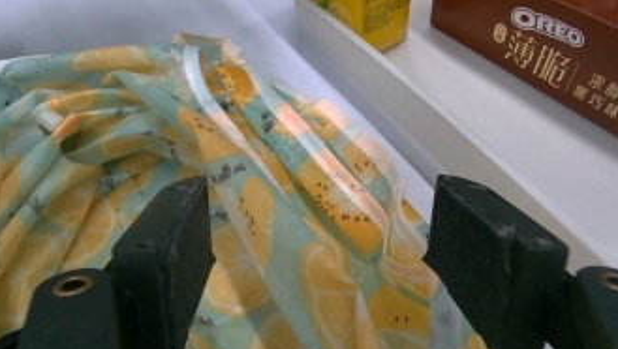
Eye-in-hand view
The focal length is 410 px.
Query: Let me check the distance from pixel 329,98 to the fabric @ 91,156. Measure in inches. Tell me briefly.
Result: A string stretched from pixel 329,98 to the fabric @ 91,156 would measure 5.7 in.
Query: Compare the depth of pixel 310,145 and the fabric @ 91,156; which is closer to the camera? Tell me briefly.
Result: Checking pixel 310,145 against the fabric @ 91,156, the one with less depth is pixel 310,145.
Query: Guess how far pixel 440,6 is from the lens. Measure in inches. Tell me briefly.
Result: Seen from the camera, pixel 440,6 lies at a depth of 10.7 in.
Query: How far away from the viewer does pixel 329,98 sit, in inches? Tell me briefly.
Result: The z-distance from the camera to pixel 329,98 is 10.5 in.
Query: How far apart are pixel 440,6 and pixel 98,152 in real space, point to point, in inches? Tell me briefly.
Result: distance from pixel 440,6 to pixel 98,152 is roughly 8.9 in
